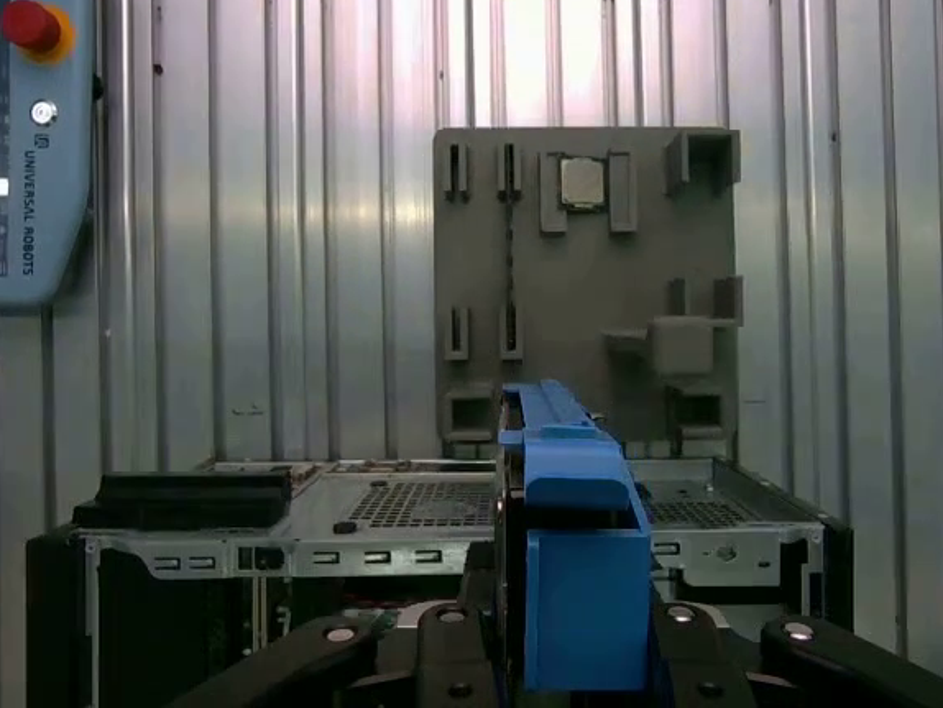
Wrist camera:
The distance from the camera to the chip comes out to 44.2 cm.
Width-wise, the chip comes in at 2.9 cm.
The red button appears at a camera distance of 39.6 cm.
